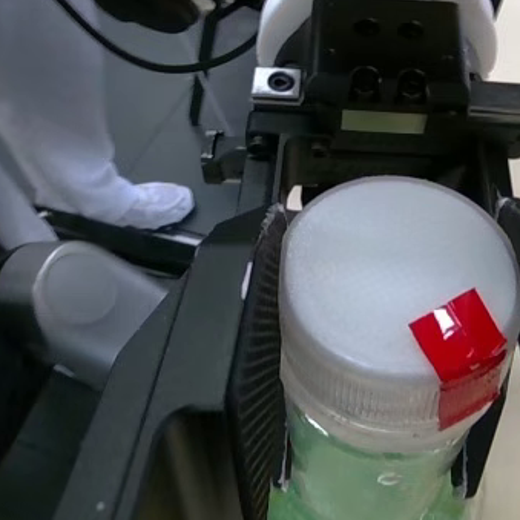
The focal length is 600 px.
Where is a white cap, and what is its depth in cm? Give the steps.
Position in the image: (382, 250)
Edges: (401, 178), (401, 450)
Size in the image = 450 - 178 = 272 px
True size ≈ 4.1 cm
Distance = focal length * true size / size in the image = 600 * 4.1 / 272 = 9.0 cm
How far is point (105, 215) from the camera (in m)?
1.07
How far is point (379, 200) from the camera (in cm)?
9.5
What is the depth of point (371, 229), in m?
0.09
